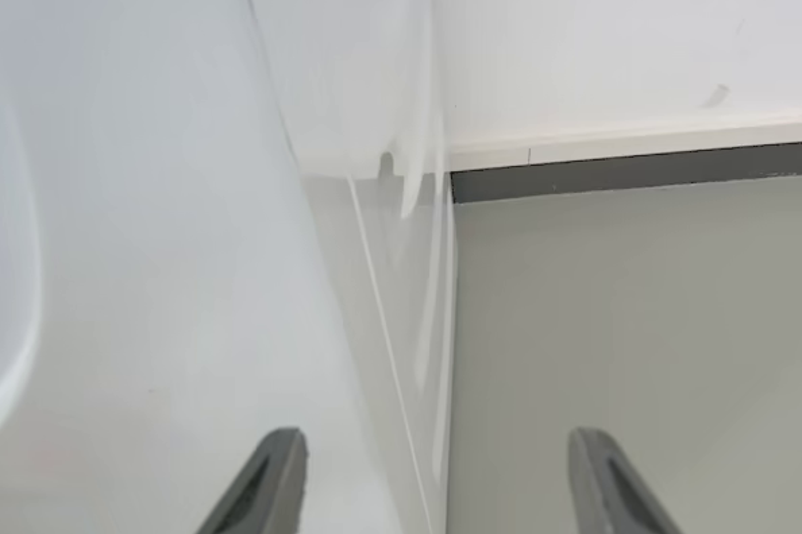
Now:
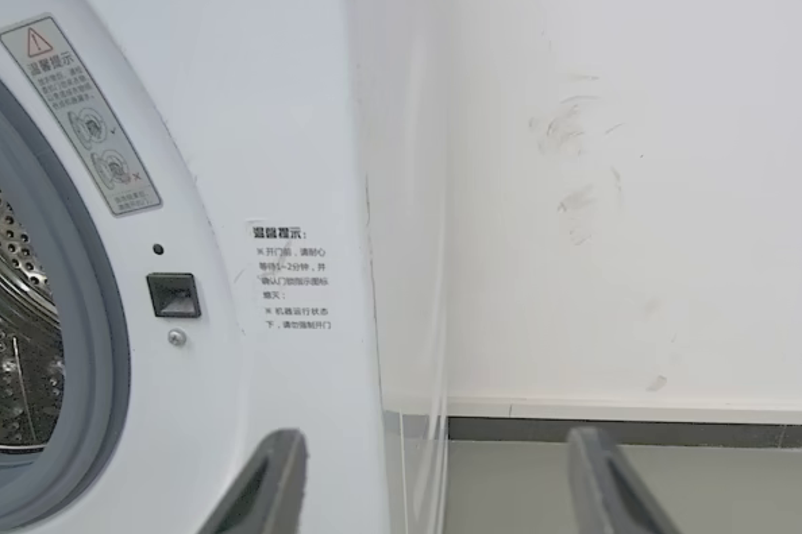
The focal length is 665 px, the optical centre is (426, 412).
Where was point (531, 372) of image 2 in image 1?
[551, 98]
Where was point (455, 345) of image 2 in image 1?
[451, 71]
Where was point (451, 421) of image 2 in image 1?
[455, 178]
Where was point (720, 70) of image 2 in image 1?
out of view
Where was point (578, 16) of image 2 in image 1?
out of view
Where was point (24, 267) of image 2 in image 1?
out of view
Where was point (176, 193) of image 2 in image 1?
out of view
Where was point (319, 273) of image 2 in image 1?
out of view
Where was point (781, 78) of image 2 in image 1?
out of view
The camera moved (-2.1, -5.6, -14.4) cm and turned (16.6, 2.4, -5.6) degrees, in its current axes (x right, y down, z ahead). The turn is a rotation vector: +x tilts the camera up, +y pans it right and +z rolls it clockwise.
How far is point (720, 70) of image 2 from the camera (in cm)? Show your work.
In image 1: out of view, so can't triangulate
Depth ≈ 73.2 cm
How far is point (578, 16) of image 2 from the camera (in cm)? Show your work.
In image 1: out of view, so can't triangulate
Depth ≈ 72.0 cm
